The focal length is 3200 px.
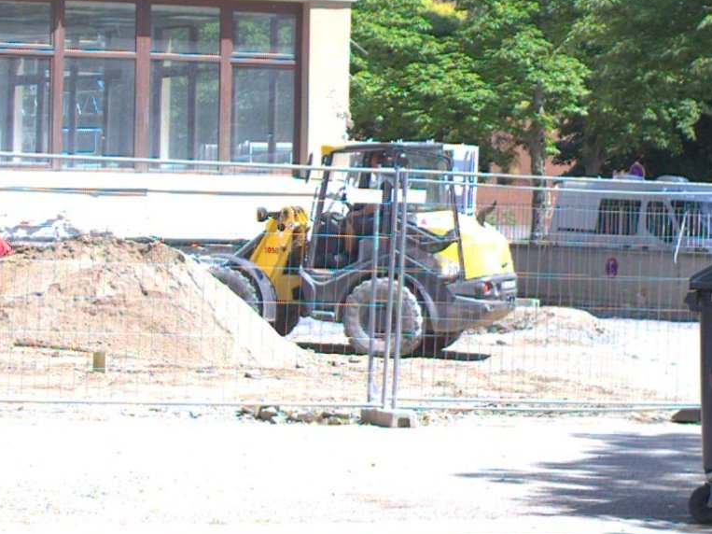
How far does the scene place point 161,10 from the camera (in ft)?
157

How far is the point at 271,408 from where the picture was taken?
2589 centimetres

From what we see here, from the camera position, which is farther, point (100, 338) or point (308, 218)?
point (308, 218)

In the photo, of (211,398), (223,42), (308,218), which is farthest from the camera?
(223,42)

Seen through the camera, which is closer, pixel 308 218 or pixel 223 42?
pixel 308 218

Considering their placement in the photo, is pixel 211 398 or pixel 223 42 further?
pixel 223 42

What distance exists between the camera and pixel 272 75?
152 feet

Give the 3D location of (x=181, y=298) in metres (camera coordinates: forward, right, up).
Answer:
(34.49, -1.88, -0.34)

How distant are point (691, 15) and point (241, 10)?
479 inches

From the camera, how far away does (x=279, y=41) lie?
1816 inches

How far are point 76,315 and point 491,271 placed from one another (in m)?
5.06

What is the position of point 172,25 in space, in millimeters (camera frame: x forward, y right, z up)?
(45415, -2622, 3413)

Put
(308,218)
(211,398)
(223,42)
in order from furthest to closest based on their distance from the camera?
1. (223,42)
2. (308,218)
3. (211,398)

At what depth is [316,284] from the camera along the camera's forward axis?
3759 cm

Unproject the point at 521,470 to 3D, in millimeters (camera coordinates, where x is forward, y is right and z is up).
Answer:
(20327, 1044, -1280)

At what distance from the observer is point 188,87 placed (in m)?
51.9

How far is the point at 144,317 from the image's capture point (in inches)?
1346

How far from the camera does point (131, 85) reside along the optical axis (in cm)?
4534

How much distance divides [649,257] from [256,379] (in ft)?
87.7

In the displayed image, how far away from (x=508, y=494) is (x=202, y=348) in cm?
1566

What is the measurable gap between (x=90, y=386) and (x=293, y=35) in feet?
60.8

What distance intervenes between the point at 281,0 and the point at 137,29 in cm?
231

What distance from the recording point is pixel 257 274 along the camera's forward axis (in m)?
37.1
